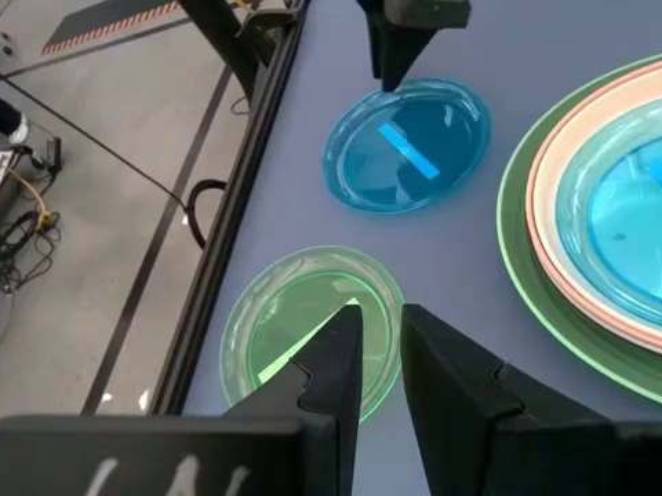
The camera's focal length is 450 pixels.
<question>Can you tell me which is farther away, the point at column 579, row 200 or the point at column 164, row 316? Reply in plain English.</question>
<answer>Of the point at column 579, row 200 and the point at column 164, row 316, the more remote from the camera is the point at column 164, row 316.</answer>
<question>Could you estimate how far the point at column 282, row 263 is from the camera? (in cm) Round it. Reply in plain English.</question>
<answer>The depth of the point at column 282, row 263 is 41cm.</answer>
<question>Can you tell me whether the point at column 451, row 345 or the point at column 46, row 150 is closer to the camera? Reply in plain English.</question>
<answer>In the comparison between the point at column 451, row 345 and the point at column 46, row 150, the closer to the camera is the point at column 451, row 345.</answer>
